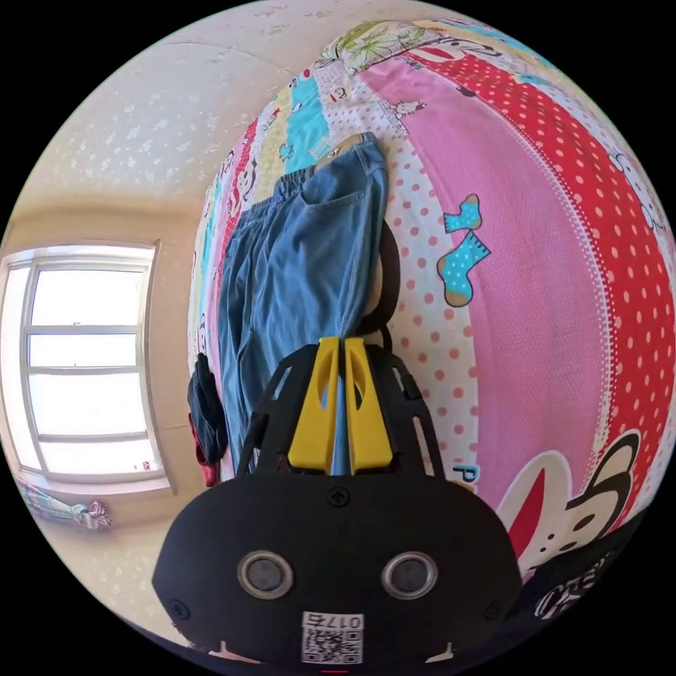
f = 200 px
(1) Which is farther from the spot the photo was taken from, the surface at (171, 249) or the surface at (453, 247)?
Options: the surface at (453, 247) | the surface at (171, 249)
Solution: the surface at (171, 249)
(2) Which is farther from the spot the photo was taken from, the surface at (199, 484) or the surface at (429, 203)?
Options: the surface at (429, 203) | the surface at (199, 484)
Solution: the surface at (199, 484)
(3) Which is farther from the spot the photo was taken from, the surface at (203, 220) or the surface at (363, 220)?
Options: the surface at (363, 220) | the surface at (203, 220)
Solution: the surface at (203, 220)
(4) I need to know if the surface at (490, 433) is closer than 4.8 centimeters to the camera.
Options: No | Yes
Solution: No
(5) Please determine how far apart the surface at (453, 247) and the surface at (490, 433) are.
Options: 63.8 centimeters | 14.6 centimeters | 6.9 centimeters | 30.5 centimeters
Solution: 14.6 centimeters
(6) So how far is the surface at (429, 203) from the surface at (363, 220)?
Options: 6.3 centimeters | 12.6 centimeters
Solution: 6.3 centimeters
